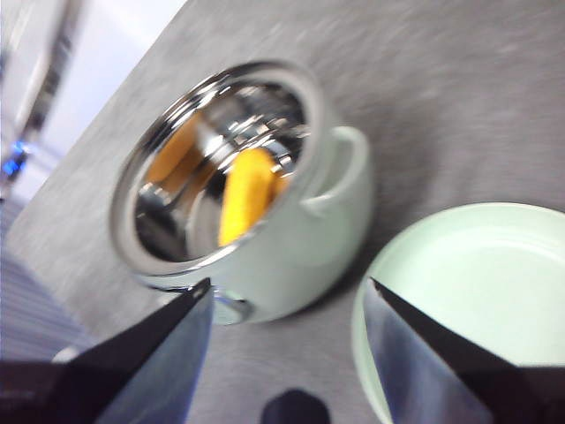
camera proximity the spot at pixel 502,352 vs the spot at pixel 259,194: spot at pixel 502,352
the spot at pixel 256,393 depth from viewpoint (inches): 14.5
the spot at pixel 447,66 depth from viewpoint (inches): 17.7
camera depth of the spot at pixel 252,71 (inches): 15.3
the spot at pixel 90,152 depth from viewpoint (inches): 32.9
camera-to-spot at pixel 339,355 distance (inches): 13.6
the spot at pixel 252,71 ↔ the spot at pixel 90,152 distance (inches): 23.1
